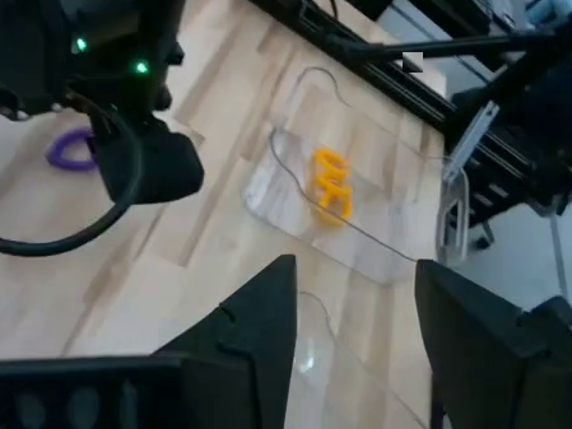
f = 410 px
If paper is unrolled rightward across the image from beyond both, which of the purple keychain at 75,136 or the orange spring keychain at 330,191 vanishes under it second? the orange spring keychain
A tool is carried from the purple keychain at 75,136 straight over to the orange spring keychain at 330,191. Does it head left or right in the picture? right
